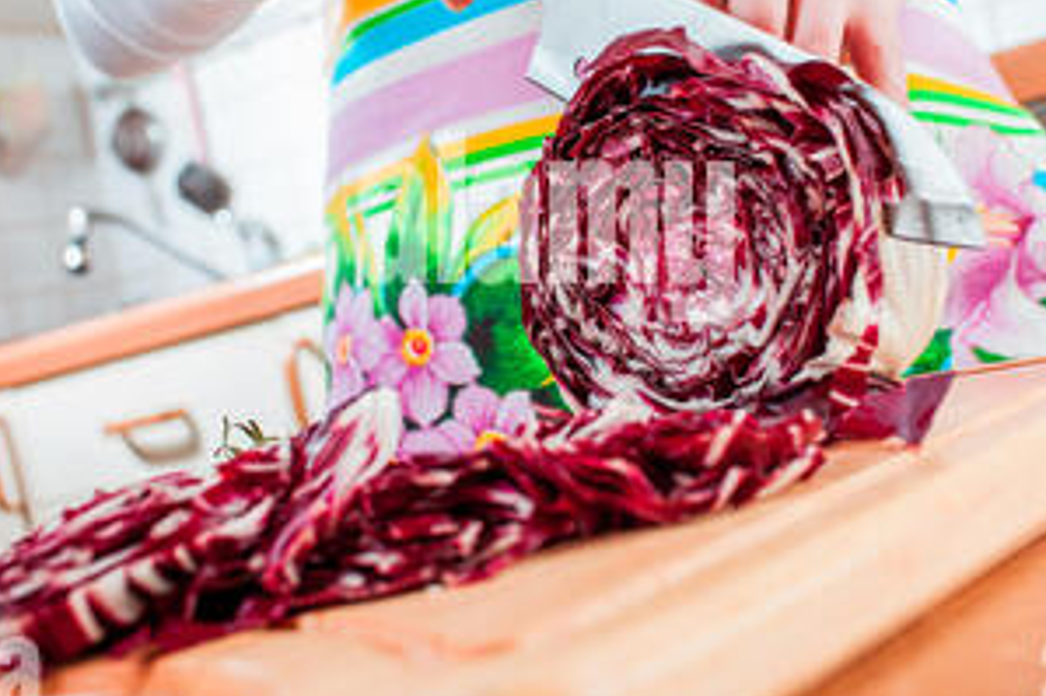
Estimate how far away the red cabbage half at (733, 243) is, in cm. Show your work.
Edges: (520, 272), (946, 272)
Actual span ≈ 15.7 cm
Span in pixels = 946 − 520 = 426 px
Focal length ≈ 1340 px
Distance from the camera = focal length × actual span ÷ span in pixels = 1340 × 15.7 ÷ 426 = 49.4 cm
